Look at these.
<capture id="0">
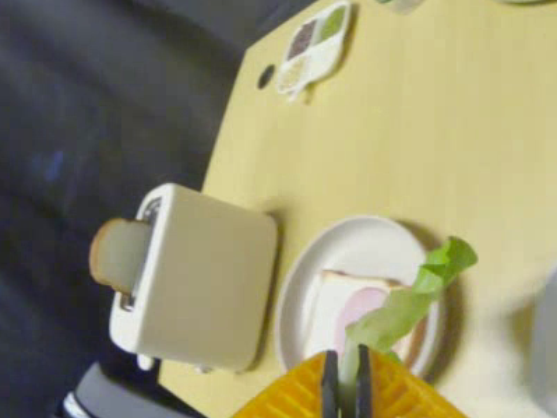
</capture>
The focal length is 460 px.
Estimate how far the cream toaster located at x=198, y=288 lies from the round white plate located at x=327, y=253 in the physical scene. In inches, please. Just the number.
6.1
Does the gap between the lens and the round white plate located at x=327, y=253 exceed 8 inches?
yes
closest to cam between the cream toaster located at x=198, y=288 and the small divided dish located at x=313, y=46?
cream toaster
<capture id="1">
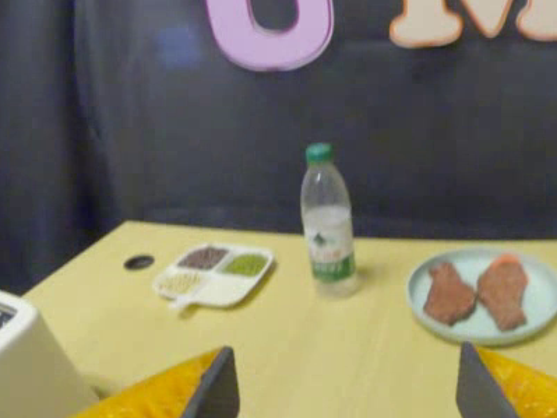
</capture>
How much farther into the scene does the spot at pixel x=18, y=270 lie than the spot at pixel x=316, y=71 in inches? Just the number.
4.8
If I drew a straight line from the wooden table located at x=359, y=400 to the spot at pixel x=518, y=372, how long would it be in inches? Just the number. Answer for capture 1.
14.1
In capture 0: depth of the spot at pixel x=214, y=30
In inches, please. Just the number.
41.7
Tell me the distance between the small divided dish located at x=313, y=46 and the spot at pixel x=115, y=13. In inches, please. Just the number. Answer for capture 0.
23.1
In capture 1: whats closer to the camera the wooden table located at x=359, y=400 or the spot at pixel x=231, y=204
wooden table located at x=359, y=400
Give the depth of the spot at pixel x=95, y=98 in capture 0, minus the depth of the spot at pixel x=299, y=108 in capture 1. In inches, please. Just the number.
6.2
